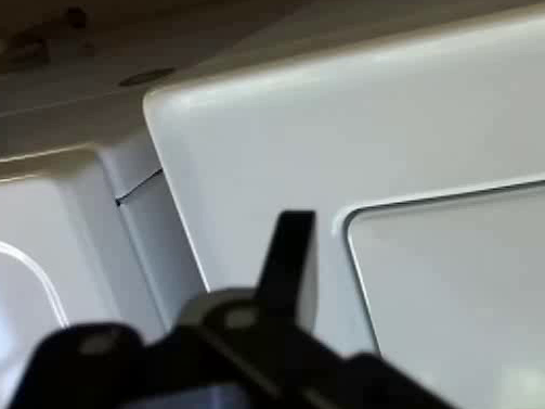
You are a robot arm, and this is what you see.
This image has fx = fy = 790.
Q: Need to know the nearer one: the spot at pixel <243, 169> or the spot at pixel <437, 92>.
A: spot at pixel <437, 92>
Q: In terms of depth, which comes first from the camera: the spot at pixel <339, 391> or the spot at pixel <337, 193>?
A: spot at pixel <339, 391>
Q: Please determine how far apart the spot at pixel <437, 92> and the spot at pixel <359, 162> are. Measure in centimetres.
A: 5.5
